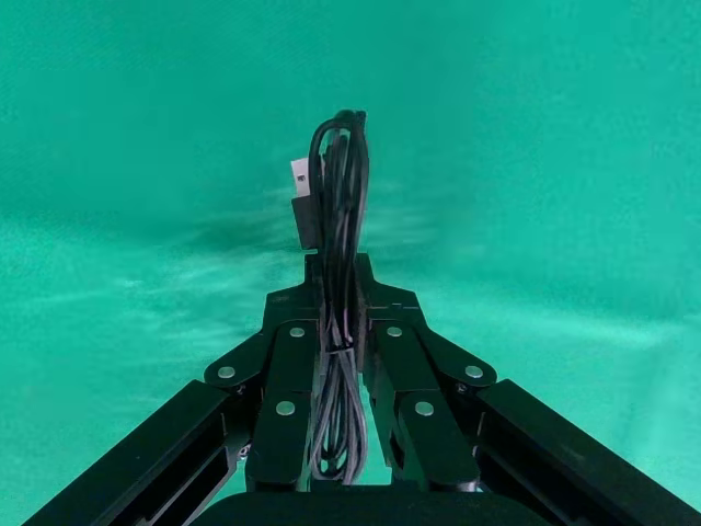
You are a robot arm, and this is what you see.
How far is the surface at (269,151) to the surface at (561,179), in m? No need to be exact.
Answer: 0.12 meters
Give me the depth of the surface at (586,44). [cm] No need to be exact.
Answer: 19 centimeters
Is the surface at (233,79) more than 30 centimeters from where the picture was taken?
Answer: no
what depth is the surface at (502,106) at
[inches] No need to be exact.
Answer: 8 inches
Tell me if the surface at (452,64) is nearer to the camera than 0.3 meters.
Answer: yes
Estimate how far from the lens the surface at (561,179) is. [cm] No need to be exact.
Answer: 21 centimeters
